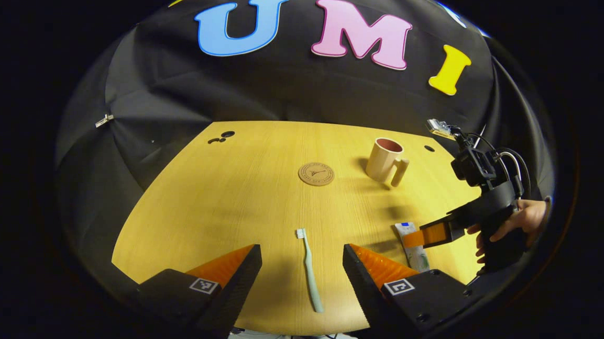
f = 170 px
<question>Which object, the spot at column 442, row 220 or the spot at column 338, row 199, has more distance to the camera? Format: JSON</question>
<answer>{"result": "spot at column 338, row 199"}</answer>
<question>Can you tell if the spot at column 255, row 192 is closer to the camera than the spot at column 423, row 88? Format: JSON</question>
<answer>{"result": true}</answer>
<question>What is the Euclidean distance between the spot at column 423, row 88 and the spot at column 255, row 192 in centimeters? Format: JSON</question>
<answer>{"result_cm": 76.9}</answer>
<question>Give me the depth of the spot at column 300, row 269. (Unit: centimeters) Format: JSON</question>
<answer>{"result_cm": 21.8}</answer>
